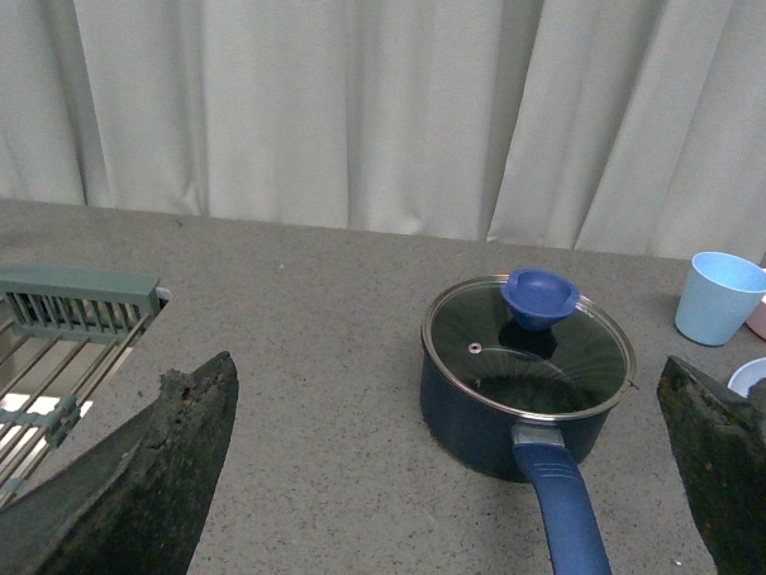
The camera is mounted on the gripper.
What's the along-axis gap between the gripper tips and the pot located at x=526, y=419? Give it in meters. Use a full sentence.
The pot located at x=526, y=419 lies ahead of the gripper tips, along the gripper axis, by 0.168 m.
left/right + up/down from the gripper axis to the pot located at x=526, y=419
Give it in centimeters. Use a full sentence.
To line the gripper up with the pot located at x=526, y=419 in its own frame, it should move 7.7 cm to the right and 18.5 cm down.
